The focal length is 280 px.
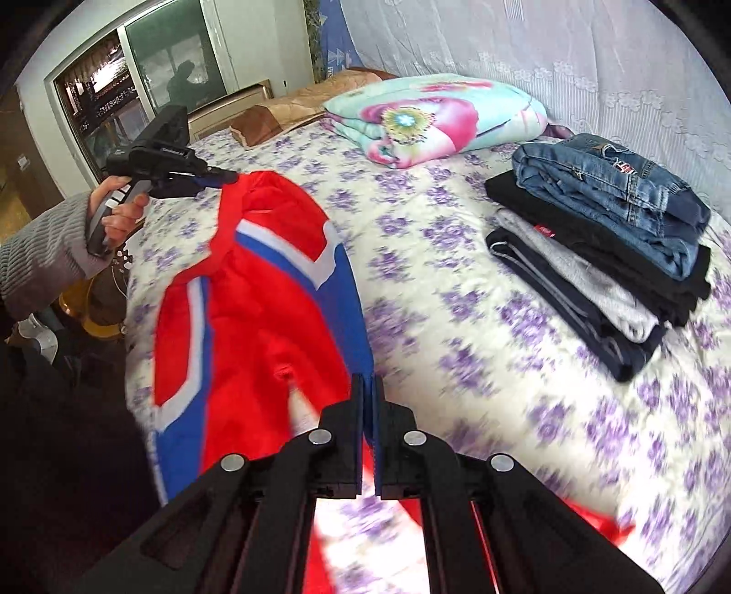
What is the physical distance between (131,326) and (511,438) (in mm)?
554

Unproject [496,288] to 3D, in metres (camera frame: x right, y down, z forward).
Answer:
(0.150, -0.027, 0.302)

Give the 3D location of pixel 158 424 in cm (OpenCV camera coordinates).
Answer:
(-24.9, 13.4, 24.6)

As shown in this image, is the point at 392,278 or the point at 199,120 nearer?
the point at 392,278

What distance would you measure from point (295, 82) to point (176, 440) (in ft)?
6.504

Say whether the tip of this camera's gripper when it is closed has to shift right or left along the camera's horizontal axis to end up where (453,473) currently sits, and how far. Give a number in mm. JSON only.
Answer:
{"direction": "right", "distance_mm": 21}

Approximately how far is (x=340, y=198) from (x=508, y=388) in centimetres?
36.7

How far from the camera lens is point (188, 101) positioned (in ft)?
3.810

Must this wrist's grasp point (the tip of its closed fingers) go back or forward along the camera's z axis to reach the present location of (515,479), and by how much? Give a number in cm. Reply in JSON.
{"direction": "back", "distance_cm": 7.2}

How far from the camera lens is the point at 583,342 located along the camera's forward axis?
9.63 inches

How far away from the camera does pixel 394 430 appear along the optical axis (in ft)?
0.289

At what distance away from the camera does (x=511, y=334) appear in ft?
0.875

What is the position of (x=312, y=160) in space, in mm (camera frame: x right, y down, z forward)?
(-118, -324, 535)

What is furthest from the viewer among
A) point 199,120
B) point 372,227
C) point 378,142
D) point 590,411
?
point 199,120

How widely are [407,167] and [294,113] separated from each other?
50.9 centimetres

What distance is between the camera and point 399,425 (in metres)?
0.090

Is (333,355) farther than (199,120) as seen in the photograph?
No

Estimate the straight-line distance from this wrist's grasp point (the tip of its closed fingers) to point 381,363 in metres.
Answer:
0.144

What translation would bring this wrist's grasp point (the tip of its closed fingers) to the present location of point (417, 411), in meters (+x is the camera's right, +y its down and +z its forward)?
(0.044, 0.053, 0.110)

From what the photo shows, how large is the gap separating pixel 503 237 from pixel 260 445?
363mm

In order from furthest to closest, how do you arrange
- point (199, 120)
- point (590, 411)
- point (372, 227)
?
1. point (199, 120)
2. point (372, 227)
3. point (590, 411)

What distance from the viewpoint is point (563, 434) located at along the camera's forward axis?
0.655ft

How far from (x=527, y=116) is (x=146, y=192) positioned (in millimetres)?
715

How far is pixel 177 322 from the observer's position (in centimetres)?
31.6

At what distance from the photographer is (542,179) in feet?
0.799

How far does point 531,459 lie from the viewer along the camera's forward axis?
195 millimetres

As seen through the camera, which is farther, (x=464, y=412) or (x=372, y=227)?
(x=372, y=227)
